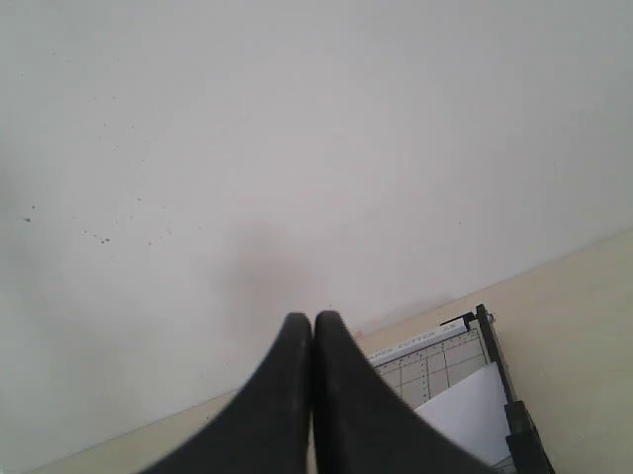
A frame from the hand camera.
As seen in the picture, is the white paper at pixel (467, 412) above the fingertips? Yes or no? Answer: No
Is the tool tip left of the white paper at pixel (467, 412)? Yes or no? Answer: Yes
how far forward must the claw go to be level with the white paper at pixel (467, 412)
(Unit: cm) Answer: 23.5
